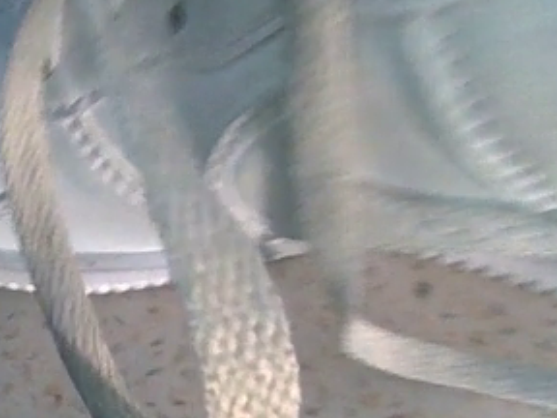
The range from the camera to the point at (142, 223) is 13.9cm.
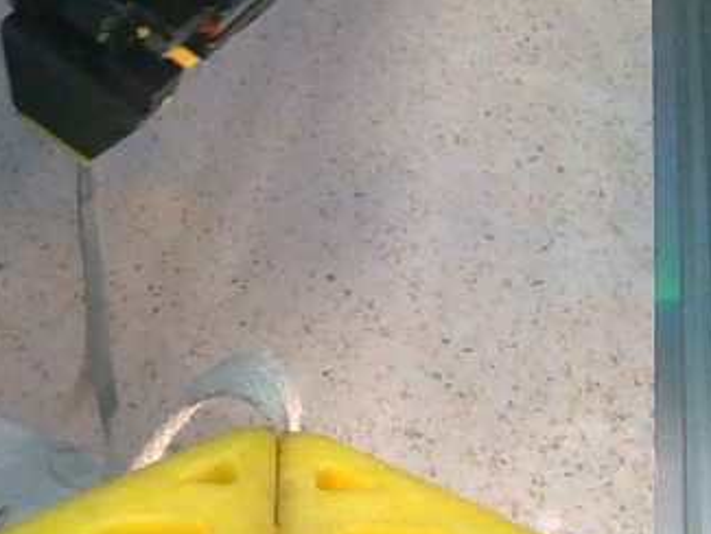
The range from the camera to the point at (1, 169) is 37.3cm.
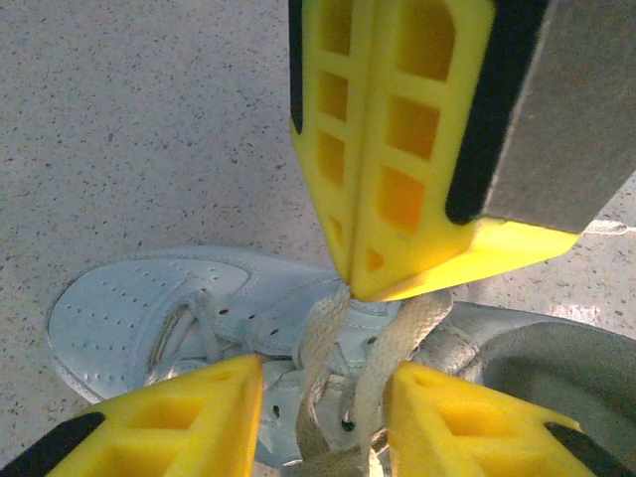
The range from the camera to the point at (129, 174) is 26.5cm.
